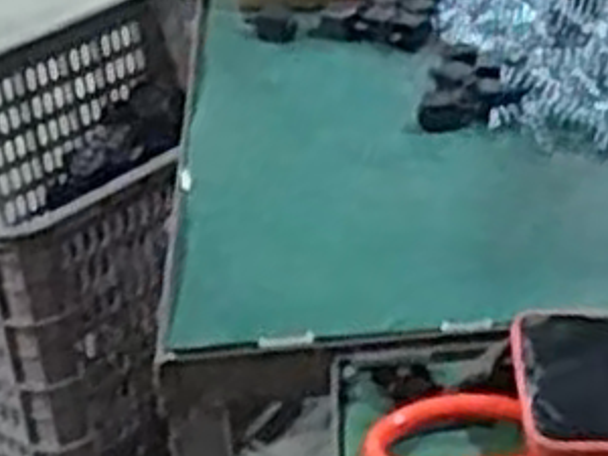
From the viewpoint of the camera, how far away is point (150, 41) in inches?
78.34

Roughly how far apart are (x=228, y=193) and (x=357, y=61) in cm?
17.8

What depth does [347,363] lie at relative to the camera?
59.7 cm

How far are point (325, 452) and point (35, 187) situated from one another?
52.8 cm

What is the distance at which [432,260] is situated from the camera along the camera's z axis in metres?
0.677

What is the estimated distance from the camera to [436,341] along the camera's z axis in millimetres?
609

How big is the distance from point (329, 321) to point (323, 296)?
20 millimetres

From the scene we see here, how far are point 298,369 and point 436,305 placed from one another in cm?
7.5

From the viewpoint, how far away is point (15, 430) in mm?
1578

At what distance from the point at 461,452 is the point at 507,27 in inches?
15.40

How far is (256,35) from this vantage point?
91.5cm

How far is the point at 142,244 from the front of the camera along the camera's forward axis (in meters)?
1.541

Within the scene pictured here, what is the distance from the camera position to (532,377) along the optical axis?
0.555 m

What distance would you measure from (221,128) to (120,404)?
77.2cm

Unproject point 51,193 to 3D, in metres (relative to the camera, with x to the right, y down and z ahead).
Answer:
(-0.319, -0.045, 1.829)

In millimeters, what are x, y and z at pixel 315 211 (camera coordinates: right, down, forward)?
(6, -9, 730)

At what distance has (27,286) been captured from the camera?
1.442 metres

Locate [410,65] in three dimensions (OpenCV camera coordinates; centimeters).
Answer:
(6.7, -10.1, 87.3)
